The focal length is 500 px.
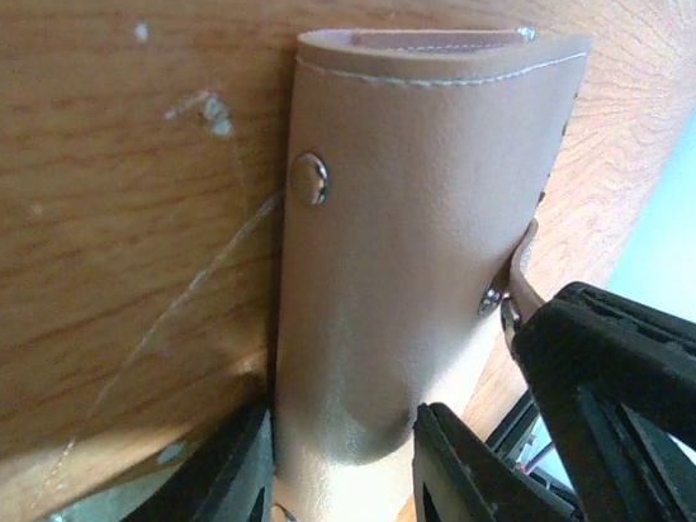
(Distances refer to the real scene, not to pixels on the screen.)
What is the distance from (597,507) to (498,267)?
4.7cm

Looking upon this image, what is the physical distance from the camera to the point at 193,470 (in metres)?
0.07

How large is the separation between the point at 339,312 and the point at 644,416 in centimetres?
5.3

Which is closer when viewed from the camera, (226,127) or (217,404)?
(226,127)

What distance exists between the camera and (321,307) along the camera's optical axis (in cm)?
7.7

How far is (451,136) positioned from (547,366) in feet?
0.17

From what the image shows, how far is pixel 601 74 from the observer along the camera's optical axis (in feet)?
0.60

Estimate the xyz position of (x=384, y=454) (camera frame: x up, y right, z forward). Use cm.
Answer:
(-3.8, 0.7, 9.8)

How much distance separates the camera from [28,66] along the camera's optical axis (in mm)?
42

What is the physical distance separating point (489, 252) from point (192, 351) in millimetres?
56

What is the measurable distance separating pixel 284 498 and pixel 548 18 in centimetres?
12.9

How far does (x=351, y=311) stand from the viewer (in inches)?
2.99

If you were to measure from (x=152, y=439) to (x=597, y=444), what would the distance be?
0.07 metres

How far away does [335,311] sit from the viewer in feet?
0.25

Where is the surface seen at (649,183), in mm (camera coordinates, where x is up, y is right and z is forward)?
(72, 279, 461)

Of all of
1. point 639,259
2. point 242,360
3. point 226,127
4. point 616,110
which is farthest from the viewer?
point 639,259

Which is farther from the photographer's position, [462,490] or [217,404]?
[217,404]

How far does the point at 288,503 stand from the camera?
0.10m

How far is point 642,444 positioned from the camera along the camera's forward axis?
0.09 m

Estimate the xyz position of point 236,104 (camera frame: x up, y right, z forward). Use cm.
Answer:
(2.0, -1.4, 6.1)

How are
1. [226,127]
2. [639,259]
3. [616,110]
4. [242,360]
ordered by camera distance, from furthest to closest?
[639,259] → [616,110] → [242,360] → [226,127]

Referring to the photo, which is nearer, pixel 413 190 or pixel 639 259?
pixel 413 190

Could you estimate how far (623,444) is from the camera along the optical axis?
91 mm
